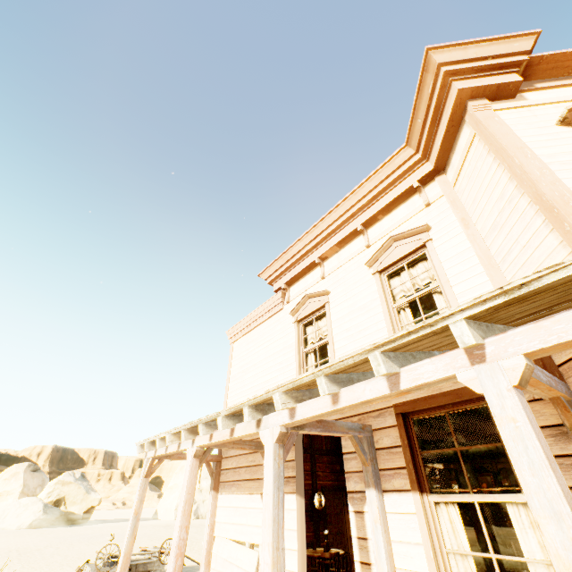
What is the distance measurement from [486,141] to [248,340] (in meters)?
7.48

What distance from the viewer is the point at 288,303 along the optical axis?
802 cm

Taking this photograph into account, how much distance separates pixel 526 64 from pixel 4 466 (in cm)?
11989

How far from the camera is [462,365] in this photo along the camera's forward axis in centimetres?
209

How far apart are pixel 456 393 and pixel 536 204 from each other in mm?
2500

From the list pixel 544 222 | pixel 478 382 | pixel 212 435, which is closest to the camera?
pixel 478 382

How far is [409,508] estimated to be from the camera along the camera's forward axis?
3.79 metres

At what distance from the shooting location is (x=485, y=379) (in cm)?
195

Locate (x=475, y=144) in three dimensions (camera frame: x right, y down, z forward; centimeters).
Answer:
(287, -214, 432)

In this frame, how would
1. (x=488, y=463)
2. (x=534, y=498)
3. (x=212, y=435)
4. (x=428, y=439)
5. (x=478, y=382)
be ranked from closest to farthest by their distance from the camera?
(x=534, y=498), (x=478, y=382), (x=428, y=439), (x=212, y=435), (x=488, y=463)

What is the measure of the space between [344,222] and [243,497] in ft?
22.2

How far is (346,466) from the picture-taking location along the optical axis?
4754 millimetres

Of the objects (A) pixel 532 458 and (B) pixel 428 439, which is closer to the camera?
(A) pixel 532 458

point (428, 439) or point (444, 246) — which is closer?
point (428, 439)

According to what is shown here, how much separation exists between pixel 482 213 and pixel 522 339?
3.15 m

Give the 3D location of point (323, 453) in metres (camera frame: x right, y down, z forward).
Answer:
(1.28, 5.80, 9.91)

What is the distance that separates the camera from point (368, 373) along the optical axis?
11.0 ft

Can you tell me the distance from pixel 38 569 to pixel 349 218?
702 inches

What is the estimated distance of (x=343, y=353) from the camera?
5.71m

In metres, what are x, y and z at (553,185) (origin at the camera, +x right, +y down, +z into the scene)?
(2.95, -1.11, 3.15)

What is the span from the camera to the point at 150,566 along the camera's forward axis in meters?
9.82

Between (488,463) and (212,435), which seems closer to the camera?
(212,435)

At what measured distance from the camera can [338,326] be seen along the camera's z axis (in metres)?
6.11
